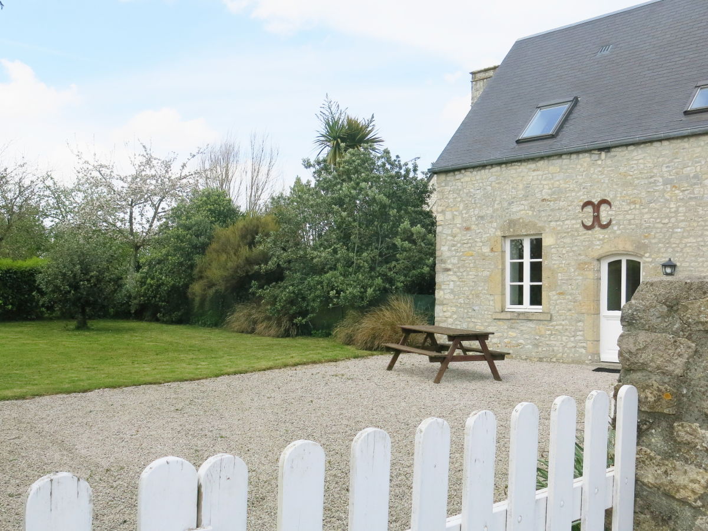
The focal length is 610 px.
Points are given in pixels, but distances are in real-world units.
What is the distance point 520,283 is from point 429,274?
9.42 ft

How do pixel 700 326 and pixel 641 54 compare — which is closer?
pixel 700 326

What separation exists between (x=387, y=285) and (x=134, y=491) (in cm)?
998

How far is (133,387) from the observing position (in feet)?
25.3

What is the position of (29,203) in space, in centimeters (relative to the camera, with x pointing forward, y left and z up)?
(2441, 1303, 247)

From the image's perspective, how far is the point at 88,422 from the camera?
19.1ft

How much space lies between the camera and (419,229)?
13250 mm

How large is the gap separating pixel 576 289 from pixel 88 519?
35.3 feet

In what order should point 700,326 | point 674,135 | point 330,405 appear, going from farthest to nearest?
point 674,135
point 330,405
point 700,326

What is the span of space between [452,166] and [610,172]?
123 inches

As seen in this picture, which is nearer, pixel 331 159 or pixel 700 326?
pixel 700 326

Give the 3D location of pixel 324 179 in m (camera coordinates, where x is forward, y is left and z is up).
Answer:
(14.70, 0.71, 2.08)

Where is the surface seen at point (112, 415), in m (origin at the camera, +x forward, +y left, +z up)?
(6.13, 2.43, -1.51)

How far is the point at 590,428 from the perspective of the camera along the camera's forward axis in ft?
6.81

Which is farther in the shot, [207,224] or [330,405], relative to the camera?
[207,224]

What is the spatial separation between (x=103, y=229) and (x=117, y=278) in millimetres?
7867

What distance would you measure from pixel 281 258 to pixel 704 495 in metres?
13.2

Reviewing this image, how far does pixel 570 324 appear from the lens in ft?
36.1

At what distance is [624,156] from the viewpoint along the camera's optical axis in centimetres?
1045

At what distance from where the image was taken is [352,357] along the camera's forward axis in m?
11.1

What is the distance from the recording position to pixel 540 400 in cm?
728

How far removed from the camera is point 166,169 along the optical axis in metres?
24.6

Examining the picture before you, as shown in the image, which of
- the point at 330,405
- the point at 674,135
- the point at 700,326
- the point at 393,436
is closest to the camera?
the point at 700,326
